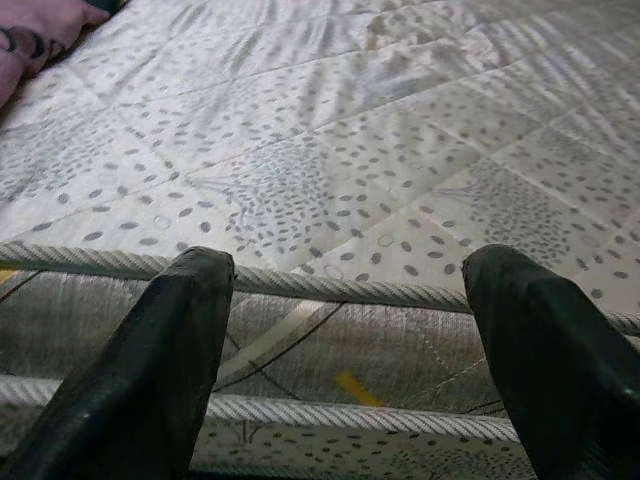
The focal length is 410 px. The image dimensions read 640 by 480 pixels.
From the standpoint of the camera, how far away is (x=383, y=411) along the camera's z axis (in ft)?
0.70

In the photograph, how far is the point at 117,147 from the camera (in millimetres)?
257

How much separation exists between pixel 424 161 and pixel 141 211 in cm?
19.0

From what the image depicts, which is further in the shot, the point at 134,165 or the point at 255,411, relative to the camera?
the point at 134,165

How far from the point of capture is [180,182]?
0.24 metres

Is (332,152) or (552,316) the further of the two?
(332,152)

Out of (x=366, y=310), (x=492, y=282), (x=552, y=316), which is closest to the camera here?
(x=552, y=316)

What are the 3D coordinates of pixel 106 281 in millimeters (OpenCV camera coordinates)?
(-100, 21, 189)

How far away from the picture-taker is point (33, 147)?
0.25m

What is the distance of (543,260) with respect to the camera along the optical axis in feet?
0.77

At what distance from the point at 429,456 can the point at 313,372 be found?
0.361 ft

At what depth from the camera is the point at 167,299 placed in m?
0.07

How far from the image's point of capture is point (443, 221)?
247 millimetres

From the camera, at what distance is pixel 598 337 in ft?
0.20

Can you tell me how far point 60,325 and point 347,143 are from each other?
0.21m

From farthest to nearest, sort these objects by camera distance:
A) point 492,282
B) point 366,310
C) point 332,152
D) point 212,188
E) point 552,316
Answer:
point 332,152, point 212,188, point 366,310, point 492,282, point 552,316

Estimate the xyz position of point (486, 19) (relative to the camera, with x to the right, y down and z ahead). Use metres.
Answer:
(0.233, -0.305, 0.568)

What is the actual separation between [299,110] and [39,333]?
8.86 inches

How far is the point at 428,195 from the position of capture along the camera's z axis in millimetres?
263

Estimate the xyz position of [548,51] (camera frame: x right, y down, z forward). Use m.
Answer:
(0.283, -0.231, 0.504)

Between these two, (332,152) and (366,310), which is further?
(332,152)

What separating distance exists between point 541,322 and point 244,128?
25.8 cm

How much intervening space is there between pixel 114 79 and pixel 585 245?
13.95 inches
